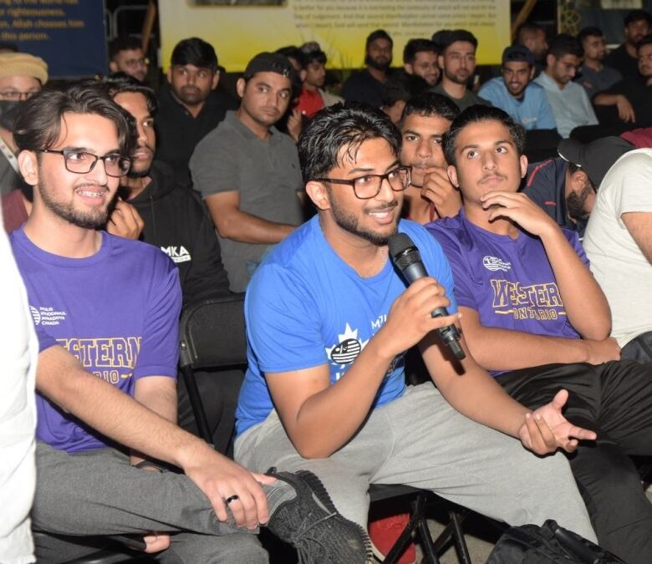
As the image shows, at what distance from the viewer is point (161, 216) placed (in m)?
3.85

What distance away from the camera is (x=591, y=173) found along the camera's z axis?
3.93 meters

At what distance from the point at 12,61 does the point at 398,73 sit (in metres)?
2.76

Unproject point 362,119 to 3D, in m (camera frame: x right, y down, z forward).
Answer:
(0.11, -0.48, 2.64)

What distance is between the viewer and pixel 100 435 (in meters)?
2.52

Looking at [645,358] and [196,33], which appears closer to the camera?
[645,358]

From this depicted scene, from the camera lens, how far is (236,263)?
4582 millimetres

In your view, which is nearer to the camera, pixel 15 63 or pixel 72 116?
pixel 72 116

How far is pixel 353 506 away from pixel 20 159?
1379 millimetres

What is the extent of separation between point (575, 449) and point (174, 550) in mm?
1122

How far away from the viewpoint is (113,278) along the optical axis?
2605mm

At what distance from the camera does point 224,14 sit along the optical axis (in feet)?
25.0

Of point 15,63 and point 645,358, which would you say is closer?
point 645,358

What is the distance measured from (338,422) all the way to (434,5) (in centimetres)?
707

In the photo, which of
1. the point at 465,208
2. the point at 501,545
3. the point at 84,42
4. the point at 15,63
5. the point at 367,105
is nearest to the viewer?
the point at 501,545

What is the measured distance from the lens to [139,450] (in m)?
2.28

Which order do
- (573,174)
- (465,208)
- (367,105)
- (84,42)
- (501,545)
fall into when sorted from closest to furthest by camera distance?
(501,545), (367,105), (465,208), (573,174), (84,42)

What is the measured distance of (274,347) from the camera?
241cm

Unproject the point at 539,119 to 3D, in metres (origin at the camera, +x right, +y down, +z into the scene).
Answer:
(1.76, -1.34, 7.40)

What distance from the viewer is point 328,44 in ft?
27.0

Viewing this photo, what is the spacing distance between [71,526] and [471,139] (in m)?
1.97

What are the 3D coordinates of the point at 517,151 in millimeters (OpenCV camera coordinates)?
(707, -483, 3318)

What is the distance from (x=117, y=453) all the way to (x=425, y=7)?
23.0ft
